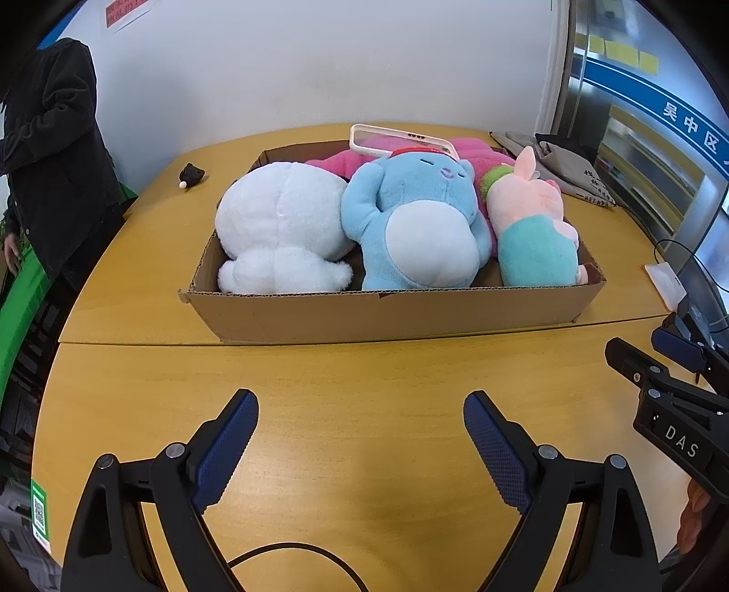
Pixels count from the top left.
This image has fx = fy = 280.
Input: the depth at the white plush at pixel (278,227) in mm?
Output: 244
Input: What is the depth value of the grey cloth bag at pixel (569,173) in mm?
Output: 502
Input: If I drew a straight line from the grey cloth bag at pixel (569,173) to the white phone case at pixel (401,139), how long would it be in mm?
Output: 521
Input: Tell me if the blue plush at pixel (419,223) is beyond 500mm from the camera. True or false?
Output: False.
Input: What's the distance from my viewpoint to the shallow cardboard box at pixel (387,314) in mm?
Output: 248
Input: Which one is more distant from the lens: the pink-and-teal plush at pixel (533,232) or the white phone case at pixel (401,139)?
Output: white phone case
